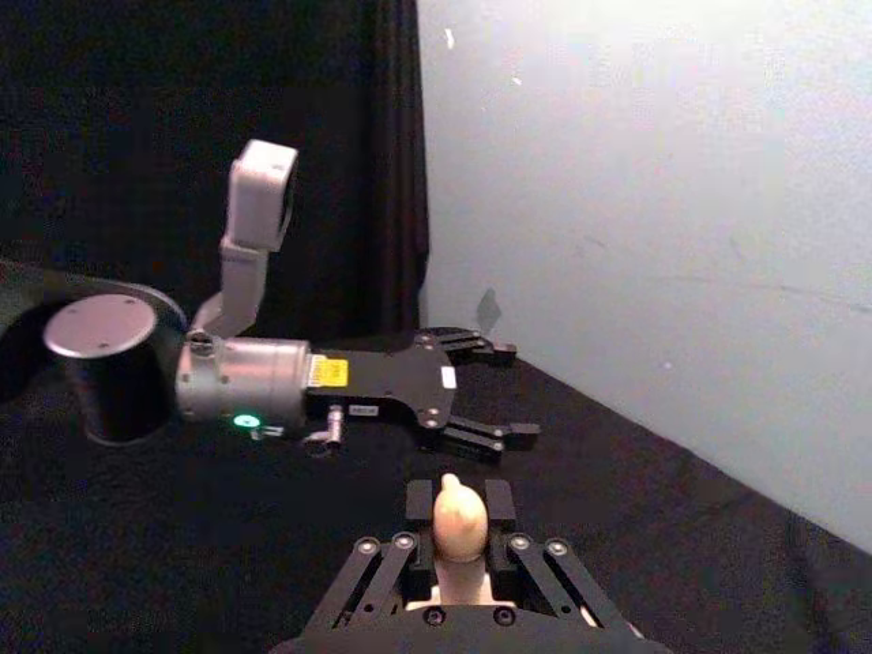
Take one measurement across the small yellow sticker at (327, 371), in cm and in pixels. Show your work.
Actual span ≈ 2.4 cm
Opposite edges: (311, 371), (348, 371)
Span in pixels = 348 − 311 = 37 px
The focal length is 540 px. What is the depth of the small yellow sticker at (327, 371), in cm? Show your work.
Distance from the camera = focal length × actual span ÷ span in pixels = 540 × 2.4 ÷ 37 = 35.0 cm
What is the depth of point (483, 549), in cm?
14.6
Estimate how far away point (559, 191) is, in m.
0.657
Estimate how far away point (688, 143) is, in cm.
49.3
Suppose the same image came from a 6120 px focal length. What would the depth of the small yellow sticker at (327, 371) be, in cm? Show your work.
Distance from the camera = focal length × actual span ÷ span in pixels = 6120 × 2.4 ÷ 37 = 397.0 cm
